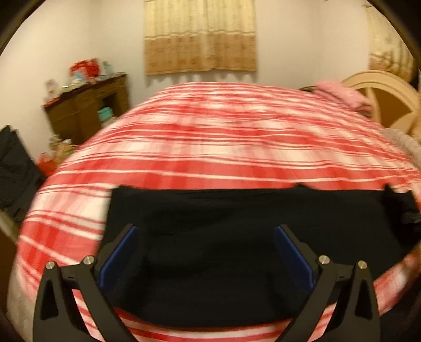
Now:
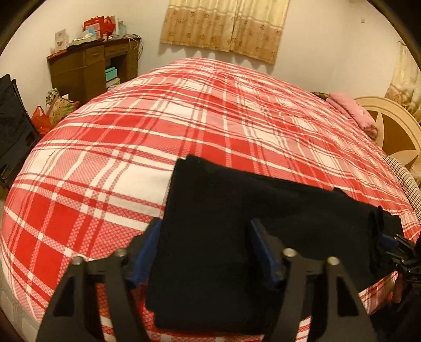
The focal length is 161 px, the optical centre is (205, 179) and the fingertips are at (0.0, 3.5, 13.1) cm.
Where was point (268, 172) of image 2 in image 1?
[210, 185]
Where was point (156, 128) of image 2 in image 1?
[116, 167]
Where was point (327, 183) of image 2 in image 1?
[288, 180]
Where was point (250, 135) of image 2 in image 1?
[202, 153]
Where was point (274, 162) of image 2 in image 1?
[221, 173]
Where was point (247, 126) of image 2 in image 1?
[201, 145]
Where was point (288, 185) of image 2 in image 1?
[212, 194]
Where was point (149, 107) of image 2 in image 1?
[115, 150]
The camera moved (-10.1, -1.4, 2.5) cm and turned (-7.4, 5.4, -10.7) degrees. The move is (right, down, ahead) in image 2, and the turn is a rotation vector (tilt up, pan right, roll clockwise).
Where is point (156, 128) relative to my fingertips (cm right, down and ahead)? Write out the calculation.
In image 1: (116, 167)
Lens distortion: too large to triangulate
Depth ≈ 20.1 cm
Right of the camera ≈ -6.5 cm
Down from the camera ≈ -6.8 cm
From the fingertips = (right, down, depth) − fingertips = (-6.5, -6.8, 20.1) − (0.0, 3.5, 13.1) = (-6.5, -10.3, 7.0) cm
Would the fingertips close on that exact spot? no
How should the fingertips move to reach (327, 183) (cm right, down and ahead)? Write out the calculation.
In image 1: (288, 180)
Lens distortion: too large to triangulate
Depth ≈ 23.2 cm
Right of the camera ≈ 22.3 cm
Down from the camera ≈ 0.8 cm
From the fingertips = (right, down, depth) − fingertips = (22.3, 0.8, 23.2) − (0.0, 3.5, 13.1) = (22.3, -2.7, 10.1) cm
Would the fingertips close on that exact spot? no
